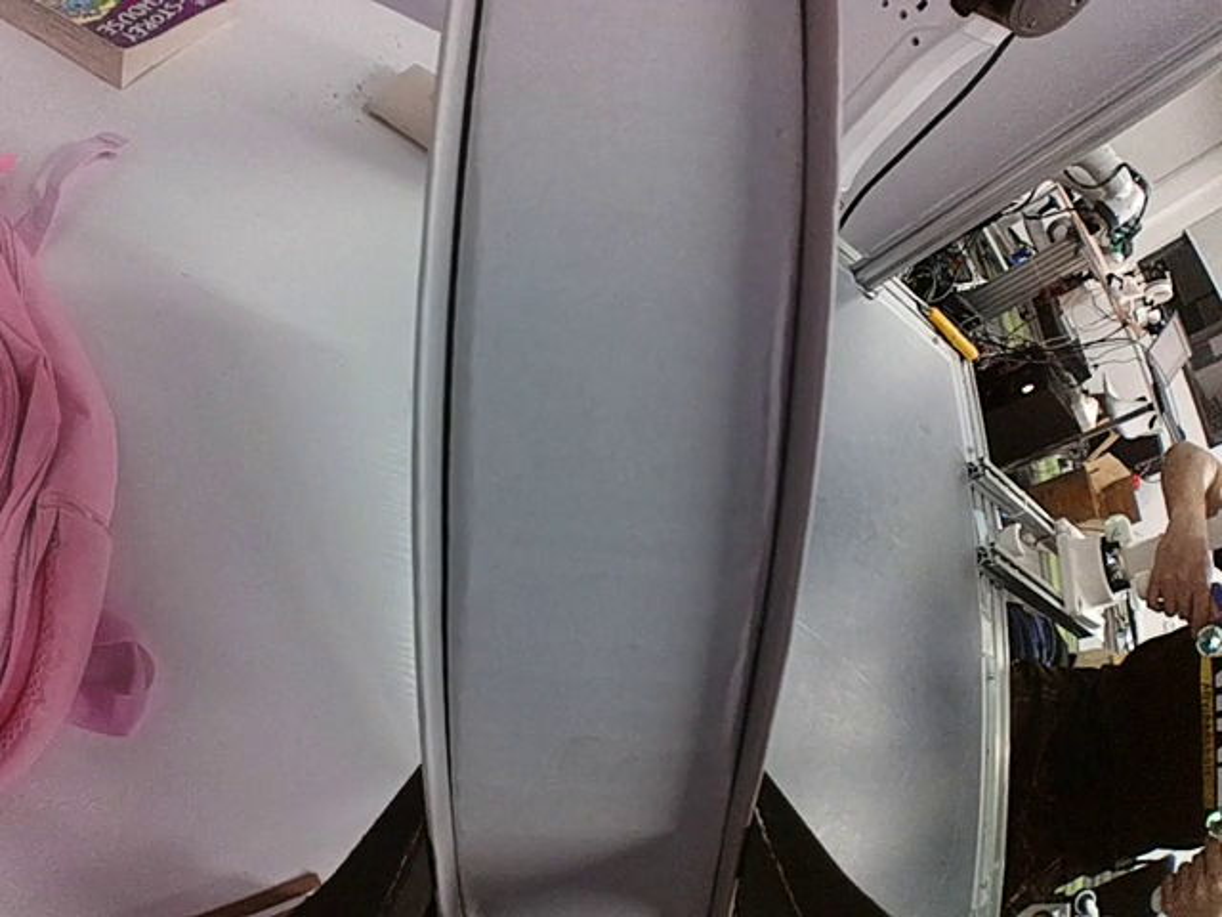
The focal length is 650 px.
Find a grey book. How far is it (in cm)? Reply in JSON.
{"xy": [621, 476], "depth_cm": 6.7}
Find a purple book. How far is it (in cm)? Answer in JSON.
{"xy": [125, 23], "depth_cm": 31.7}
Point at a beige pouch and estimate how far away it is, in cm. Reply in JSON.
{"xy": [407, 106], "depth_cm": 45.1}
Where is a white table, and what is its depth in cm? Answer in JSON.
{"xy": [270, 384], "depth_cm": 33.8}
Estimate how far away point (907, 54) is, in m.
0.30
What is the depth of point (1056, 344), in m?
2.51
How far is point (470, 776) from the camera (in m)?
0.07
